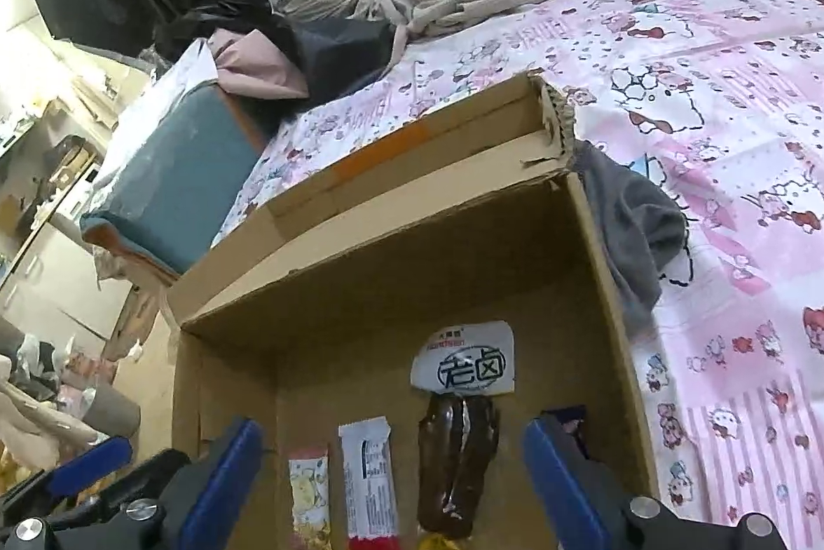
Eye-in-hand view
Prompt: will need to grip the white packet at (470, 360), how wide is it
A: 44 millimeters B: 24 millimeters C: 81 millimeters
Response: A

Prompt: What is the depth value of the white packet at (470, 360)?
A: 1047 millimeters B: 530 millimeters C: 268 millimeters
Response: C

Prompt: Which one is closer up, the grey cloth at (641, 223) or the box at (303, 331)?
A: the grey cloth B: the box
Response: A

